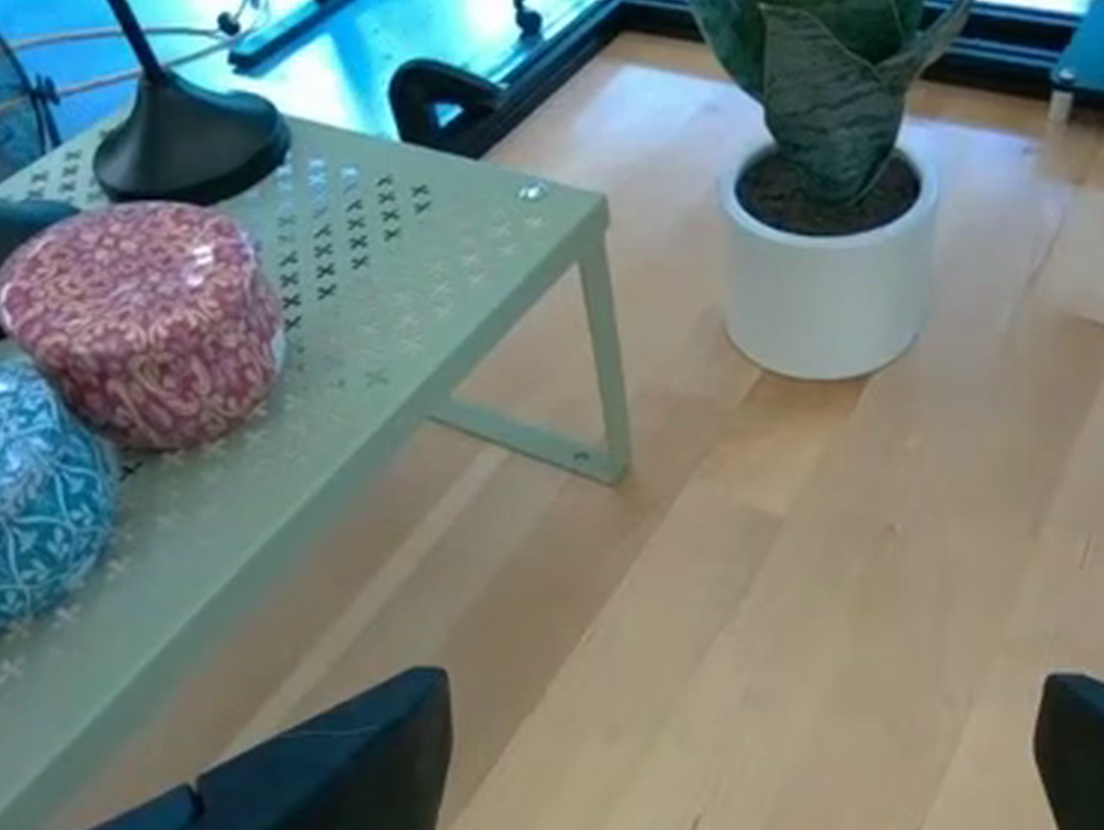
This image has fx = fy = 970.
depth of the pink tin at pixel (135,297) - 23.1cm
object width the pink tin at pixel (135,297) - 5.6cm
